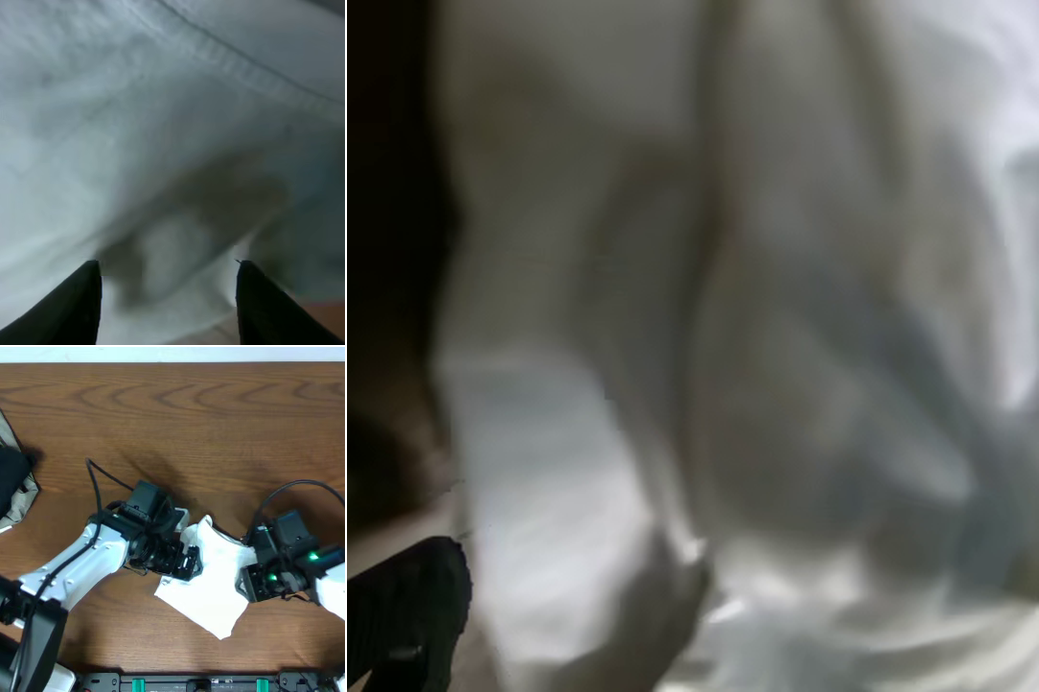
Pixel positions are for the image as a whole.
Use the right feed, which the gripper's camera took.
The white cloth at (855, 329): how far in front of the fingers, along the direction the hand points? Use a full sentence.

Moving straight along its axis, the tool tip reaches the level of the white cloth at (855, 329) after 55 mm.

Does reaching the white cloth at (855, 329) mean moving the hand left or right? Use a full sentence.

To line up with the white cloth at (855, 329), the gripper must shift right.

